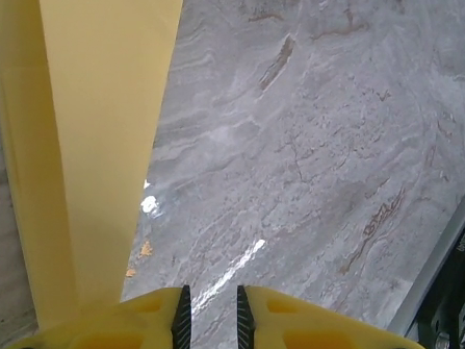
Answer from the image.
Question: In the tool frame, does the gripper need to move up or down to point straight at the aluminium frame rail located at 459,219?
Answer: Down.

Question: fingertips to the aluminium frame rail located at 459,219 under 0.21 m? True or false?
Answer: False.

